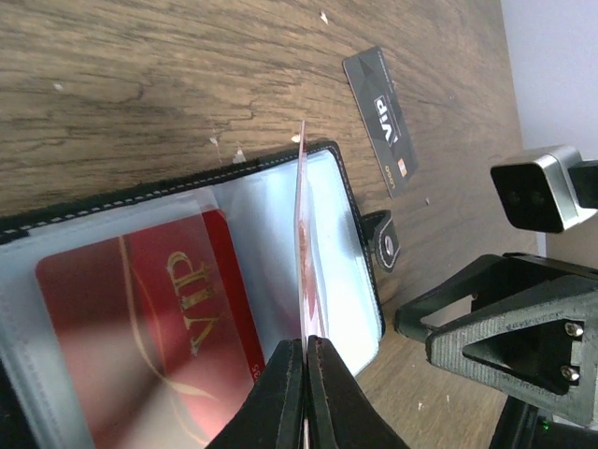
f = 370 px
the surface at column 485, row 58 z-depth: 0.46 metres.
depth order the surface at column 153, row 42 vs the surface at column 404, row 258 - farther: The surface at column 404, row 258.
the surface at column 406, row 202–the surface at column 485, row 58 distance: 0.34 metres.
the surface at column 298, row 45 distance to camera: 0.17 metres.
